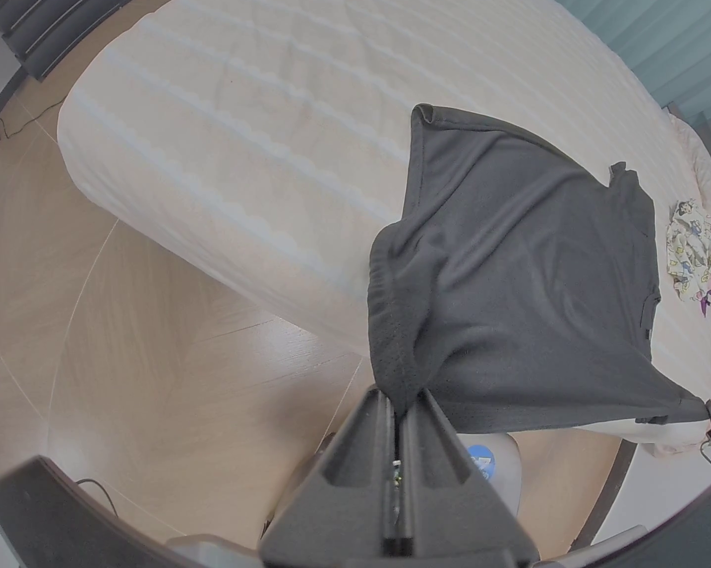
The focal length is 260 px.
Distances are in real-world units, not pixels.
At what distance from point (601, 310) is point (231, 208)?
49.4cm

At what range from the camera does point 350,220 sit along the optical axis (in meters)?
0.245

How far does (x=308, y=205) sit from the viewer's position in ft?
0.789

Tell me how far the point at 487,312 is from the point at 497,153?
0.209 meters

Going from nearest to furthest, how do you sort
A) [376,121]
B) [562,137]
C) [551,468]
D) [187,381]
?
[376,121]
[562,137]
[187,381]
[551,468]

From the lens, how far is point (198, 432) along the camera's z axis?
57.6cm

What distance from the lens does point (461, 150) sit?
266 mm

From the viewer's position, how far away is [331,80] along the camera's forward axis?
0.258 metres

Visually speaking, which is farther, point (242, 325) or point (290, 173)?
point (242, 325)

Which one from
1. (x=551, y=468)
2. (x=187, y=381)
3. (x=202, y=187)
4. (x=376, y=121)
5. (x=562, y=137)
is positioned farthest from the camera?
(x=551, y=468)

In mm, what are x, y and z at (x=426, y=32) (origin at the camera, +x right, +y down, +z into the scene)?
(102, -413, 294)

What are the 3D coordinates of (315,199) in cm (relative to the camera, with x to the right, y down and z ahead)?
(-4.1, -8.1, 24.2)

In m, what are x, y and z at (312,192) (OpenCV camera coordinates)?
(-0.043, -0.088, 0.242)

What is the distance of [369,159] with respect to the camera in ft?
0.834

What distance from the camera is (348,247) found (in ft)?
0.794

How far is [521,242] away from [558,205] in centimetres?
10.8

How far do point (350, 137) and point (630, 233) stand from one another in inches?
20.72

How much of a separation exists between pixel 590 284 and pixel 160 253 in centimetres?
92.0

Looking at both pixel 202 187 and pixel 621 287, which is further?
pixel 621 287

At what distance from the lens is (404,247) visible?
0.247 m

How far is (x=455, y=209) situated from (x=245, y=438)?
0.702m

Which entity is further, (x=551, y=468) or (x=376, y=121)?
(x=551, y=468)

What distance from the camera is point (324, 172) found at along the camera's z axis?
24.6cm
